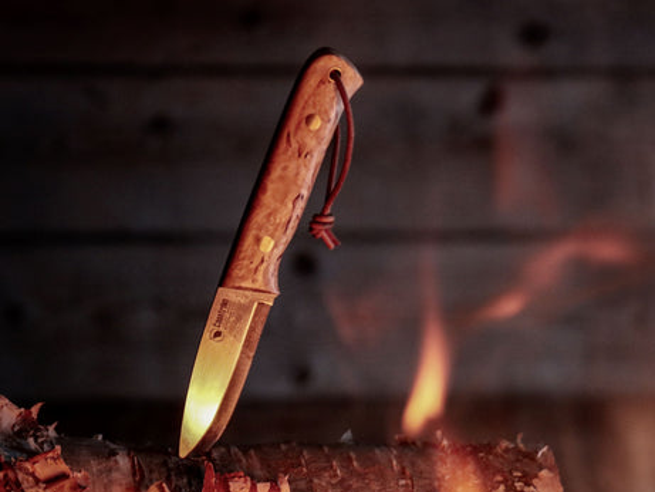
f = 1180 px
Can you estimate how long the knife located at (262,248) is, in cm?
20.0 centimeters
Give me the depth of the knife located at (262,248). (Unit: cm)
55.0 centimeters
